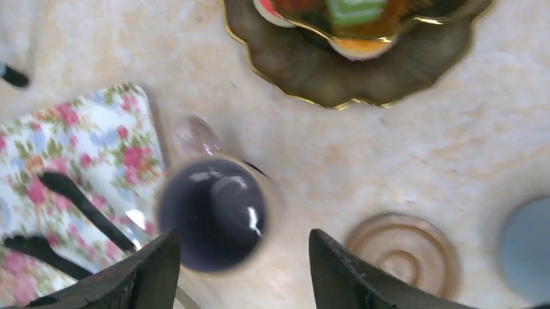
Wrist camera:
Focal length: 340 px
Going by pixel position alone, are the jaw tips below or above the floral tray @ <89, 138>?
In the image, the jaw tips are below the floral tray @ <89, 138>.
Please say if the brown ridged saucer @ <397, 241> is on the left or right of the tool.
Right for the brown ridged saucer @ <397, 241>.
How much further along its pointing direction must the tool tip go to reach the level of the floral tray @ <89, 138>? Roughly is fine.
Roughly 21 centimetres.
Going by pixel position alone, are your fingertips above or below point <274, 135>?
In the 2D image, the fingertips are below point <274, 135>.
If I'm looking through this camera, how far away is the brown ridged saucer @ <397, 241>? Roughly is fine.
It's roughly 32 centimetres from the lens.
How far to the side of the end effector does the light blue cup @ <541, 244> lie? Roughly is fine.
Around 23 centimetres to the right.
